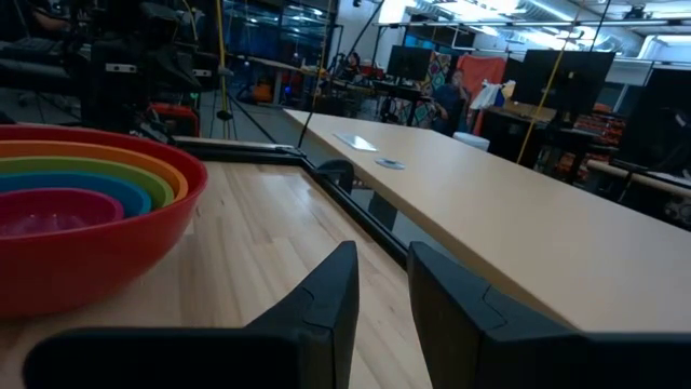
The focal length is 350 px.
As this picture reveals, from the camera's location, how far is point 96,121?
0.614 metres

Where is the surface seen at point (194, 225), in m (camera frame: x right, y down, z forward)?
(-0.204, 0.039, 0.469)

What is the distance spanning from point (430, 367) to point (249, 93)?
5.237m

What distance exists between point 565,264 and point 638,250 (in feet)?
0.755

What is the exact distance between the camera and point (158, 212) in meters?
0.272

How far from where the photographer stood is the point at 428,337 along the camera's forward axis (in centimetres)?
8.6

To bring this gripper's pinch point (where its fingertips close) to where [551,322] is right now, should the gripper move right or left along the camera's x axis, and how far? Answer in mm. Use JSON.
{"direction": "right", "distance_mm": 25}

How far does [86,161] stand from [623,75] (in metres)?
5.916

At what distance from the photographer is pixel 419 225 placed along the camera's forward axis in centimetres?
57.8

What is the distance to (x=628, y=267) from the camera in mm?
518

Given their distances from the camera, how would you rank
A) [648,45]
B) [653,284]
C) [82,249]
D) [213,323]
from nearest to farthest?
[82,249] < [213,323] < [653,284] < [648,45]

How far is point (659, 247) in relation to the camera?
24.61 inches

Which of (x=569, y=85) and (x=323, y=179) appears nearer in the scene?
(x=323, y=179)

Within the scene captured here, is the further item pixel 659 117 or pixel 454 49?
pixel 454 49

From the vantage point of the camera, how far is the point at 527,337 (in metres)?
0.053

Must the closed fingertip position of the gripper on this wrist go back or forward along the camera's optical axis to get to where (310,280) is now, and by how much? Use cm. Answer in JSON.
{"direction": "back", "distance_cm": 3.2}

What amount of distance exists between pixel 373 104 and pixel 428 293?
4.596 meters

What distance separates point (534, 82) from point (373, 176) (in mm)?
2099

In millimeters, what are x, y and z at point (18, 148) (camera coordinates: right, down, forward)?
(-334, -48, 352)

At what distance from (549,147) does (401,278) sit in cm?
223.2

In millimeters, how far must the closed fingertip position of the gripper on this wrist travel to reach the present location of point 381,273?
349

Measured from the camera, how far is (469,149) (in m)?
1.337

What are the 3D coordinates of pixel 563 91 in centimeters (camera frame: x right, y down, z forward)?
(132.4, -64.1, 211.8)

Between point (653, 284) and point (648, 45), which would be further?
point (648, 45)

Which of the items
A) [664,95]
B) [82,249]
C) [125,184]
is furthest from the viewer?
[664,95]

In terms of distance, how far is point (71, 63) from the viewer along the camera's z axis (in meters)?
0.758

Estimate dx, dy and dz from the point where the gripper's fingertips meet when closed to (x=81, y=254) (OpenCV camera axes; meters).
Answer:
(-0.193, 0.022, 0.129)
